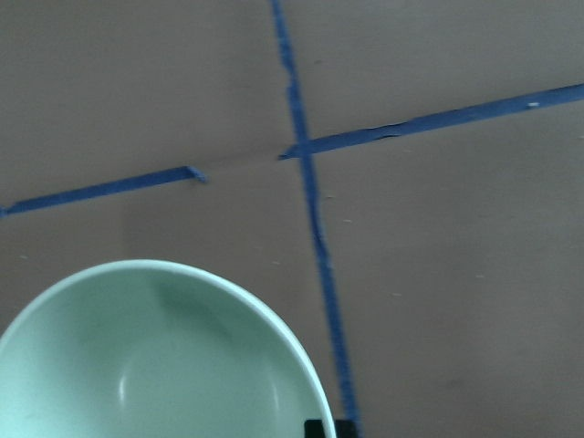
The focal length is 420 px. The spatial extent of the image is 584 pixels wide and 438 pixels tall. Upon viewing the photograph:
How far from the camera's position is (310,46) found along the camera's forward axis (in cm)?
29.3

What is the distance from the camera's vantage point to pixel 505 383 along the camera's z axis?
10.41 inches

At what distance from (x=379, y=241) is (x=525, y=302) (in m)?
0.096

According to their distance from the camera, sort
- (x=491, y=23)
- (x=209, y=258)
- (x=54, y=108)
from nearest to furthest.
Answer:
(x=491, y=23), (x=209, y=258), (x=54, y=108)

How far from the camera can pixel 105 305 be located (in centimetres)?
18.5

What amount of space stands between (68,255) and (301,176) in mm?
202

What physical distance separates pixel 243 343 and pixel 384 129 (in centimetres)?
16.8

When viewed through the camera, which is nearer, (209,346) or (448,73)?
(209,346)

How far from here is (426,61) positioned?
27.5cm

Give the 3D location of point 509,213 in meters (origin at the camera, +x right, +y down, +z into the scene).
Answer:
(0.135, -0.003, 0.263)

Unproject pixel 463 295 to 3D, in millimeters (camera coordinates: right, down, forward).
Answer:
(109, 50, 270)

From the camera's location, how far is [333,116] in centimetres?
29.0

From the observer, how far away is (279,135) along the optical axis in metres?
0.299

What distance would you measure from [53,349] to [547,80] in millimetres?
305

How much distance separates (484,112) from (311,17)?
13.2cm

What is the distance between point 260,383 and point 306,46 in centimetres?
22.1

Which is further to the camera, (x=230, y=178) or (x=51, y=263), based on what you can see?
(x=51, y=263)

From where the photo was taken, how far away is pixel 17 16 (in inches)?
13.88

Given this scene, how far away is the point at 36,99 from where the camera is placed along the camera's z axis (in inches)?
13.73

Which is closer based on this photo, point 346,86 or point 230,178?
point 346,86

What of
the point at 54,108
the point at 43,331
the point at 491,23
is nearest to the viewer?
the point at 43,331

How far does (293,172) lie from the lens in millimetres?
297

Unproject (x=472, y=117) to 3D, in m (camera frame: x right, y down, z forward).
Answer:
(0.114, -0.064, 0.268)
